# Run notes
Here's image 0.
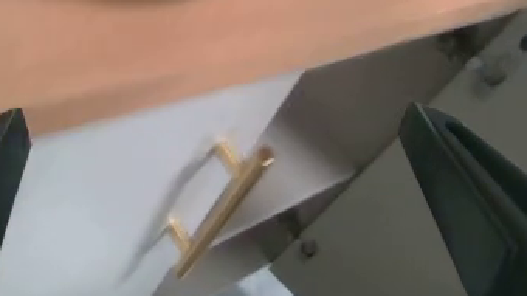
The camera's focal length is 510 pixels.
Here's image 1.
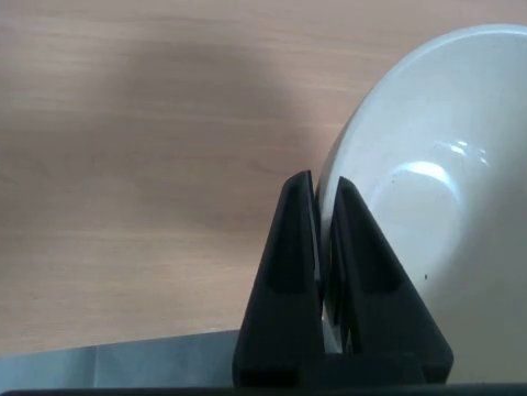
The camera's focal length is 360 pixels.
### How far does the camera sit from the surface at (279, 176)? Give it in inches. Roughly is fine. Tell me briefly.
Somewhere near 12in.

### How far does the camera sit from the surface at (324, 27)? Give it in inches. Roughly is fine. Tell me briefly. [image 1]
Roughly 13in from the viewpoint.

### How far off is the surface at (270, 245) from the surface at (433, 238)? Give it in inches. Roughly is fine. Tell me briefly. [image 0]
Looks like 12in.

